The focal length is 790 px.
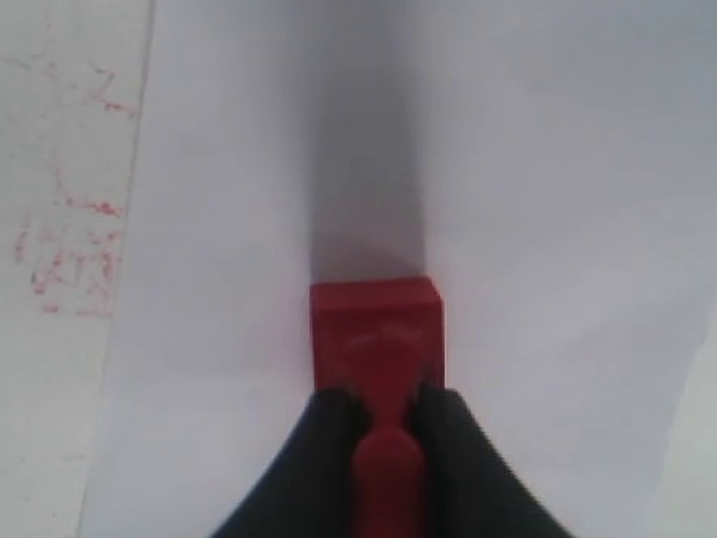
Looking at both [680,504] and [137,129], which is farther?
[680,504]

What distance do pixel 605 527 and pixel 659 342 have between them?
0.037 metres

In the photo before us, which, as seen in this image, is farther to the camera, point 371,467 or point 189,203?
point 189,203

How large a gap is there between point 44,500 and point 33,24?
79 mm

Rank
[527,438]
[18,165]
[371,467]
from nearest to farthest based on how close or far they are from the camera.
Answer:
[371,467] < [18,165] < [527,438]

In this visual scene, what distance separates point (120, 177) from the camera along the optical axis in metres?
0.129

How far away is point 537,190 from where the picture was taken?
137 mm

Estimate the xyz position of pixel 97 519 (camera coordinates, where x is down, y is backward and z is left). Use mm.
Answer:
(43, -142, 45)

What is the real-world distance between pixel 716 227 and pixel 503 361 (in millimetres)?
45

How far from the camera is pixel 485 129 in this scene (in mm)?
134

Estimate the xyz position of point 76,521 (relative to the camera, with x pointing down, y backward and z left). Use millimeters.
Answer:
(44, -142, 49)

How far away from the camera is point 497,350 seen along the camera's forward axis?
0.143 meters

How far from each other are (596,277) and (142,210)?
80 mm

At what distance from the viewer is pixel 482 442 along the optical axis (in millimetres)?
99

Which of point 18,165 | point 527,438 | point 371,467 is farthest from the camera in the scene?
point 527,438

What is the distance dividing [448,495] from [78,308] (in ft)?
0.245

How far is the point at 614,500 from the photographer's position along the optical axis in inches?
5.97

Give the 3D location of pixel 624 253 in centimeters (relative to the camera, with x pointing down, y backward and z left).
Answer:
(-0.3, -14.1, -4.8)

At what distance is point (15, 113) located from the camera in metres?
0.125

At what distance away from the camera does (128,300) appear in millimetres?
134

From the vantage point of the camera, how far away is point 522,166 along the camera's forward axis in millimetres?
136

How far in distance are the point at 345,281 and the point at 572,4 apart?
0.060 meters

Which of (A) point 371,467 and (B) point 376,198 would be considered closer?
(A) point 371,467
